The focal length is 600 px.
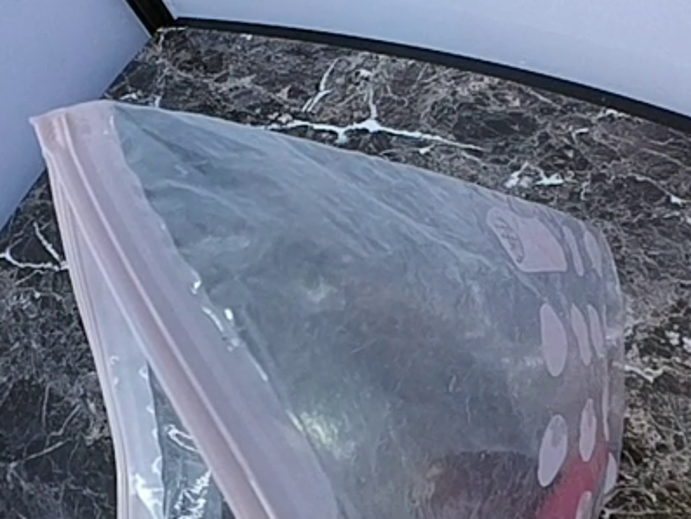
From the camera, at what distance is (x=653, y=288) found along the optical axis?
0.364 m

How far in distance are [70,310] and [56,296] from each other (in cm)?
2.9

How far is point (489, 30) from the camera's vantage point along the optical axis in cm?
48.9

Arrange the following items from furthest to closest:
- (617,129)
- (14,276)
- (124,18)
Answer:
(124,18) → (14,276) → (617,129)

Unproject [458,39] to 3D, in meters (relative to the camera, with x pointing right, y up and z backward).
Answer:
(0.105, 0.202, -0.517)

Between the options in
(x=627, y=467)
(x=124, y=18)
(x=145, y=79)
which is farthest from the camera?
(x=124, y=18)

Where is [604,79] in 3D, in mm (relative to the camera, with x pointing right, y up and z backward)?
(220, 153, -460)

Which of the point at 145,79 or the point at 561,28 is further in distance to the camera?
the point at 145,79

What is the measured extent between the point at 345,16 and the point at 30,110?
383mm

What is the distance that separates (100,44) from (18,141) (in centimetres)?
16.3

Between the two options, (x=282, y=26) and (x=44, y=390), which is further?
(x=282, y=26)

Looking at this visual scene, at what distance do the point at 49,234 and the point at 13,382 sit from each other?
0.161 metres

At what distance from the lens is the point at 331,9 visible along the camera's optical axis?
1.877ft

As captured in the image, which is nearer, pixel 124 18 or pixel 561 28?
pixel 561 28

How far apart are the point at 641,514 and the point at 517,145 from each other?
11.11 inches

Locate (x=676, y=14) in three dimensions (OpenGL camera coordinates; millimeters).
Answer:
(243, 180, -367)

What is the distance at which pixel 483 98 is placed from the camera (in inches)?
18.98

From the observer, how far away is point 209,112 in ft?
1.880

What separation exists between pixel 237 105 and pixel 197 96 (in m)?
0.059

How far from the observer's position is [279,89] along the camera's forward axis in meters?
0.559

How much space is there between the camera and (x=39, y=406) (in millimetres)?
456

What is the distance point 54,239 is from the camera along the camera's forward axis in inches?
21.75

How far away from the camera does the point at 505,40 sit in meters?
0.490
